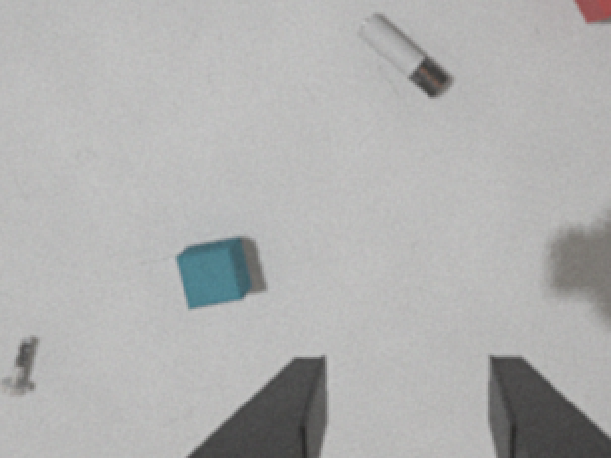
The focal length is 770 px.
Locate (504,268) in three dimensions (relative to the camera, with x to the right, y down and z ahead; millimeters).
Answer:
(111, 22, 419)

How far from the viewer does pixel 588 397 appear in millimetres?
427

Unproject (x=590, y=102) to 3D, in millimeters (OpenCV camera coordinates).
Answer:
(150, -67, 396)

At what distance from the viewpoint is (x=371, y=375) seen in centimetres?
44.0

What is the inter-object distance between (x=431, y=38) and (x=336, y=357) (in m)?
0.18

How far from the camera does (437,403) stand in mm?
438

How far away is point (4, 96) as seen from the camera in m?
0.43

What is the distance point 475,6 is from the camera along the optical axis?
39.4cm

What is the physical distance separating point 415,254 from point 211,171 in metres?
0.12

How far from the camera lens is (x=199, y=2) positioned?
0.41 meters

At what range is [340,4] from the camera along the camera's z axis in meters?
0.40

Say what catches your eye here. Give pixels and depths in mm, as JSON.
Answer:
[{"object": "cube", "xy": [215, 272], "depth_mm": 407}, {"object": "bolt", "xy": [16, 381], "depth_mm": 454}, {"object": "battery", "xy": [403, 54], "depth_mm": 389}]

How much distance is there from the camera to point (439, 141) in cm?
41.0
